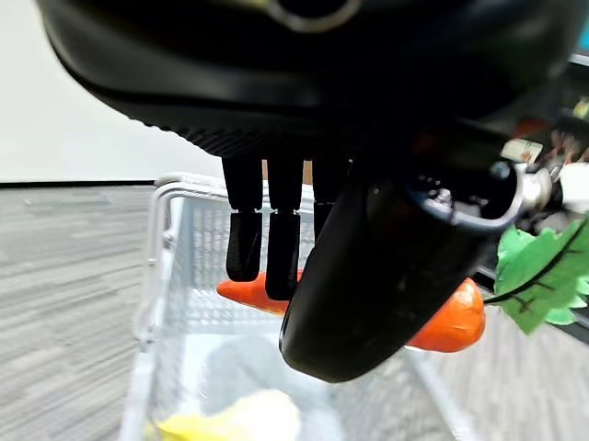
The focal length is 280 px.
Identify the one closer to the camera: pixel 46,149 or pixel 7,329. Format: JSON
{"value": "pixel 7,329"}
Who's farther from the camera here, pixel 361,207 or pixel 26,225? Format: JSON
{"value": "pixel 26,225"}
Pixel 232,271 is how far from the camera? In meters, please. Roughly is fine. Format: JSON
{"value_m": 0.13}
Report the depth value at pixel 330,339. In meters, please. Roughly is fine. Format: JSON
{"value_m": 0.08}
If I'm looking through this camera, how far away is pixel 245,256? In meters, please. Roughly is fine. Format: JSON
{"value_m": 0.13}
